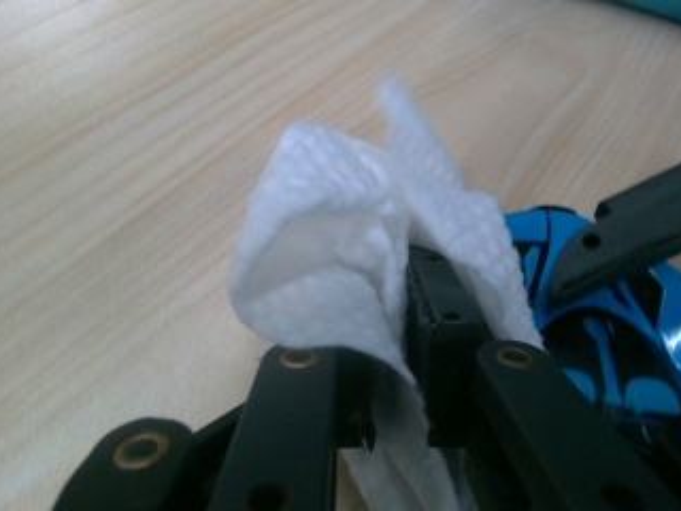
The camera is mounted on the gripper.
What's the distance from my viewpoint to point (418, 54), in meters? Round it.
Around 0.16 meters.
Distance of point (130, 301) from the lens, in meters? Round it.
0.11 meters or so.
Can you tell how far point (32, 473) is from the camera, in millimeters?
Roughly 91 millimeters.
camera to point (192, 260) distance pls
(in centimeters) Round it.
About 11 centimeters from the camera.
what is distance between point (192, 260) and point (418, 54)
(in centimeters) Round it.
Best guess: 10 centimeters.
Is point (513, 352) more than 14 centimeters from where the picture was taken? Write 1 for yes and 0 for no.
0
